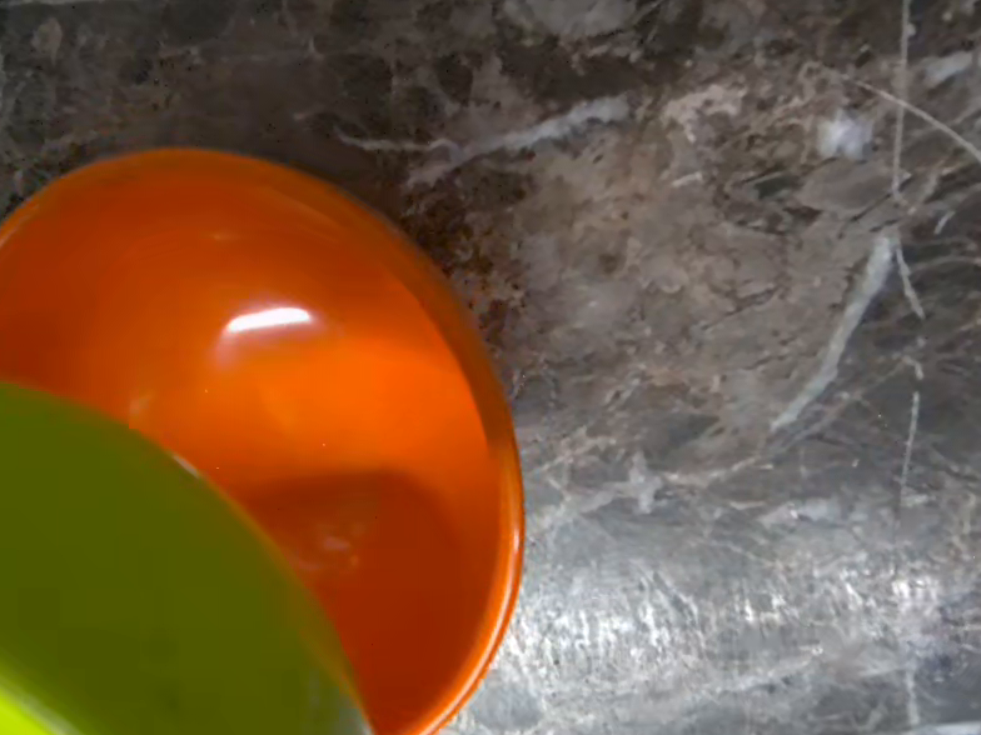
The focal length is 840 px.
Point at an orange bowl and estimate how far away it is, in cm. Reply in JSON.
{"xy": [192, 290], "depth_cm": 17.1}
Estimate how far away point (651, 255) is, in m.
0.17
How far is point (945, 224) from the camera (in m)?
0.16
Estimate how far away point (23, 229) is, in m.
0.14
